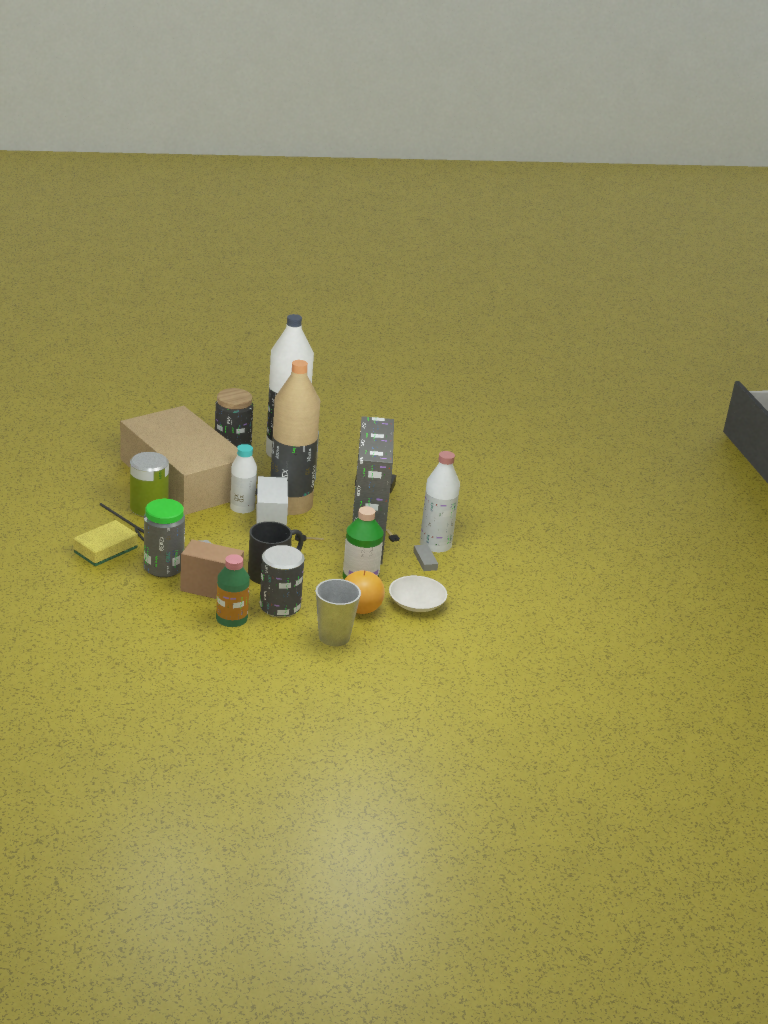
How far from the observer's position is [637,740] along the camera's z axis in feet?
7.636

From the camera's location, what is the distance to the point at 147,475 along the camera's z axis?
8.943ft

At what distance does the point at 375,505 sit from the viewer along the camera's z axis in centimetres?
264.2

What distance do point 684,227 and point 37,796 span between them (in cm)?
315.3

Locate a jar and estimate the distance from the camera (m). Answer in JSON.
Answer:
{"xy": [163, 537], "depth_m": 2.557}

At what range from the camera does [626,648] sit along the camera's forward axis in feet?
8.352

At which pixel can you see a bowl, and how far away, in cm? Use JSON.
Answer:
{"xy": [418, 593], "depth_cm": 263.0}

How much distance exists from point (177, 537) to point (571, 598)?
73.7 cm

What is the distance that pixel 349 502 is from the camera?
289.7cm

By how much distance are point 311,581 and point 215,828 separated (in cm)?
66.7

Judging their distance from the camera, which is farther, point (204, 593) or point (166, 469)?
point (166, 469)

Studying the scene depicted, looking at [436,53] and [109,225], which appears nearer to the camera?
[109,225]

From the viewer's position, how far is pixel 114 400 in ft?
10.459

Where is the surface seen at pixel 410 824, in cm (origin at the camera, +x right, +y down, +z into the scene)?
(3.9, 46.2, 211.3)

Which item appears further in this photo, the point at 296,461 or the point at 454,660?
the point at 296,461

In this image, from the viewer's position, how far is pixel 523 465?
10.160ft

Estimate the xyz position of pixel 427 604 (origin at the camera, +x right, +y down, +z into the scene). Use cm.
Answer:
(7.9, 16.8, 260.2)

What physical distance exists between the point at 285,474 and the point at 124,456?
37.7 centimetres

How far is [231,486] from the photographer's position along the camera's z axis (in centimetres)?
281.1
